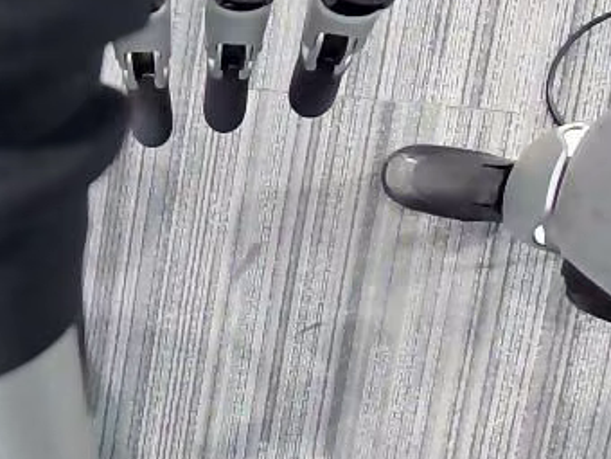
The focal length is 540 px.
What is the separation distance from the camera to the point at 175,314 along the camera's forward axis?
0.633 metres

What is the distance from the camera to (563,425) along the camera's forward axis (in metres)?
0.608

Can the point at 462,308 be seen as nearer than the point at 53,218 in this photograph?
No

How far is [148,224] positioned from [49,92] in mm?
598

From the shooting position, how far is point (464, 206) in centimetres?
56.1

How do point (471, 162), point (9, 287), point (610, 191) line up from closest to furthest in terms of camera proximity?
point (9, 287)
point (610, 191)
point (471, 162)

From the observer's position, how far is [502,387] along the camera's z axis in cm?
60.8

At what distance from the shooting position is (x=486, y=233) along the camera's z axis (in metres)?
0.593

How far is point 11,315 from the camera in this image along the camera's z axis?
2.34 inches

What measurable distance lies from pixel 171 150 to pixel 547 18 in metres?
0.410

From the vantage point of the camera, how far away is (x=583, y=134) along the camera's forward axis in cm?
31.0

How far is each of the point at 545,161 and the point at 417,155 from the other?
0.242m

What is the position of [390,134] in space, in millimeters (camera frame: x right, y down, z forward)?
(88, -100, 591)

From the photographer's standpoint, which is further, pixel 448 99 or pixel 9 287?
pixel 448 99

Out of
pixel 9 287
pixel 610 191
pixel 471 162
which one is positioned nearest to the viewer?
pixel 9 287

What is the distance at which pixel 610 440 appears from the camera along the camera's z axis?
606 millimetres

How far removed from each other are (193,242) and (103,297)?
135 mm

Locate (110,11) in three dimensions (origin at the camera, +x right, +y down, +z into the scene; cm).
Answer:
(-1.9, -2.1, 5.0)

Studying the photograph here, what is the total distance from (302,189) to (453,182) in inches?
5.95

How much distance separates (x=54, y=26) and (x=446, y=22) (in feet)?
1.946

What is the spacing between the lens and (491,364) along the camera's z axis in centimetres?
60.6

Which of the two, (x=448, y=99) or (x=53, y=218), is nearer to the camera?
(x=53, y=218)

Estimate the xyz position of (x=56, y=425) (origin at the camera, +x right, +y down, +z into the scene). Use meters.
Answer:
(-0.032, 0.026, 0.070)
